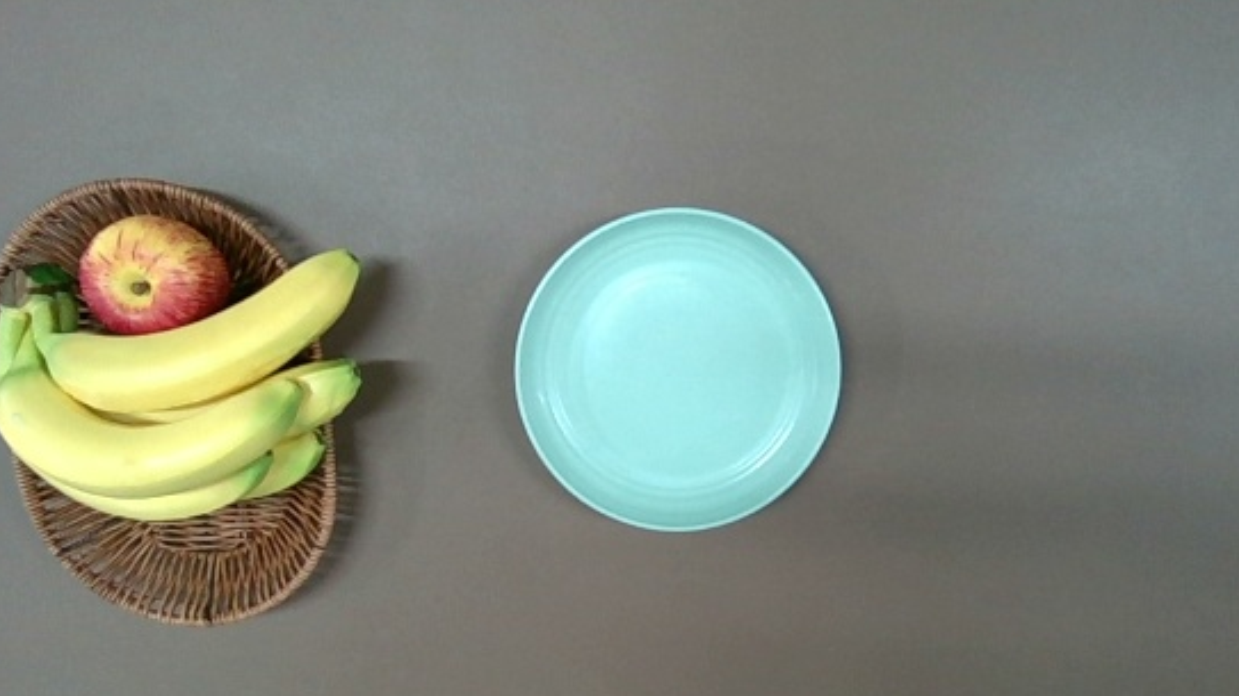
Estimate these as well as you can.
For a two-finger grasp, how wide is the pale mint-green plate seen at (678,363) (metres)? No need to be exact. roughly 0.20m
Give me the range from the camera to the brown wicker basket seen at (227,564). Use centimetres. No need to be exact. roughly 59cm
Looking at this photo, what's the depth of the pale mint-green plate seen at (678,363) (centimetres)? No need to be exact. roughly 56cm
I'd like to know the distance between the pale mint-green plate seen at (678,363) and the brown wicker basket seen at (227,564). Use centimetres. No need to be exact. roughly 33cm
